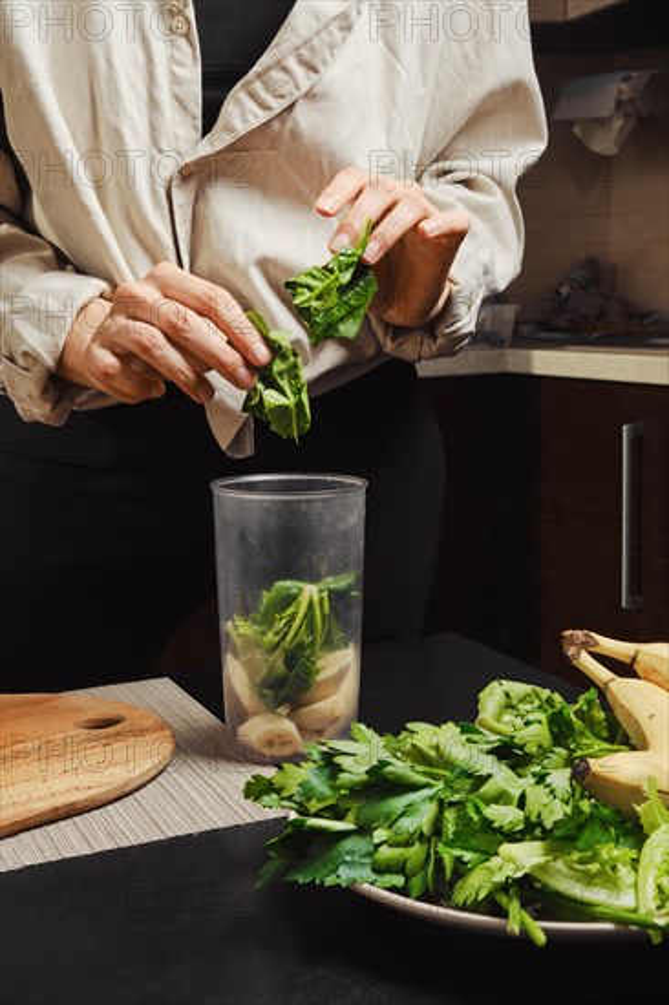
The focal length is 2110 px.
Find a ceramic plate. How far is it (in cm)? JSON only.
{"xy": [494, 923], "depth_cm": 132.5}
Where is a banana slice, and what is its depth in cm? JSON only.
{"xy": [328, 711], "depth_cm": 168.8}
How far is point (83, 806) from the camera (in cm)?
161.1
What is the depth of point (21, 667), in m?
2.09
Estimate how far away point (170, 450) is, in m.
2.10
